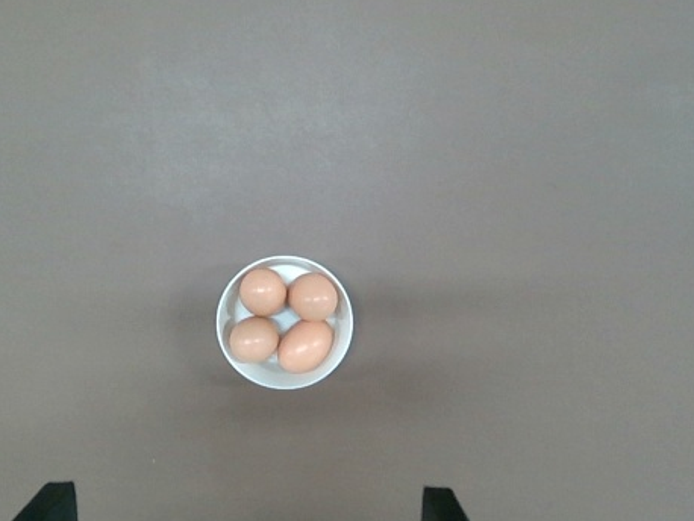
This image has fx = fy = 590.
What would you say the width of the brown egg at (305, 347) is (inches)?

1.7 inches

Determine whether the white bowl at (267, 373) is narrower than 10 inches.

yes

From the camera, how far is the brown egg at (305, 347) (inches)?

20.1 inches

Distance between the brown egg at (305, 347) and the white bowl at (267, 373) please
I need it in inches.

1.7 inches

